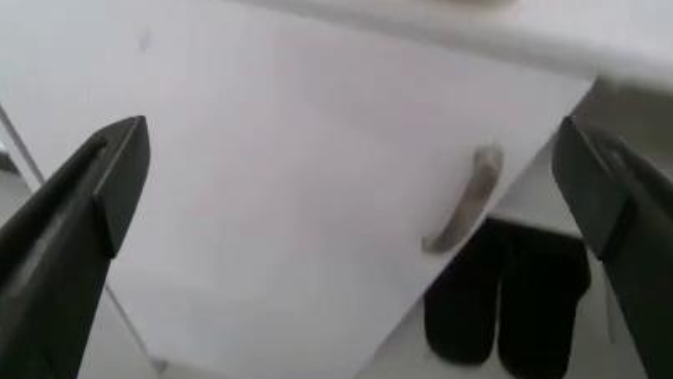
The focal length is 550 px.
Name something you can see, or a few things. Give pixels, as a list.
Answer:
- door handle (472,198)

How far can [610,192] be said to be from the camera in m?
0.105

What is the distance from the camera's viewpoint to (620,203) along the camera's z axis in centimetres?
10.0

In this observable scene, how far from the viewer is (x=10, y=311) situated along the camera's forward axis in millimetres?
72

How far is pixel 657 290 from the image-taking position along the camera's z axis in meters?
0.092
